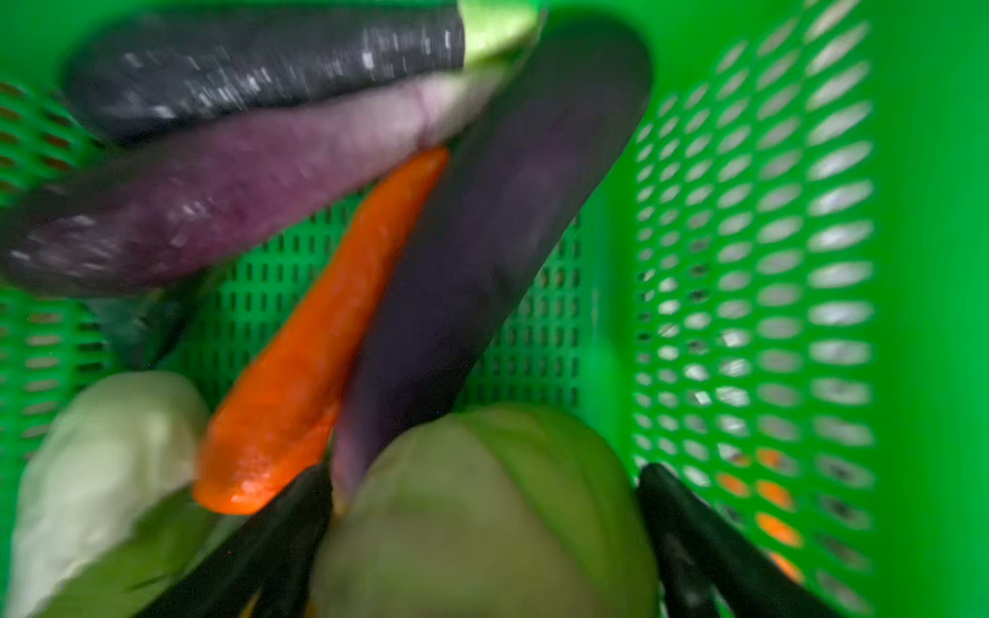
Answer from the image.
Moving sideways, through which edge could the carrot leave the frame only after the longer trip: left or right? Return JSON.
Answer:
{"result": "right"}
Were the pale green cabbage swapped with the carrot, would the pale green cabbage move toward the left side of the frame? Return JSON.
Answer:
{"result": "yes"}
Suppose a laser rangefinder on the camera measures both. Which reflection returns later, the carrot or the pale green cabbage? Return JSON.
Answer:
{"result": "the carrot"}
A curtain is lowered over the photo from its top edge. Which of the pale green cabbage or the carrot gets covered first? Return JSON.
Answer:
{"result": "the carrot"}
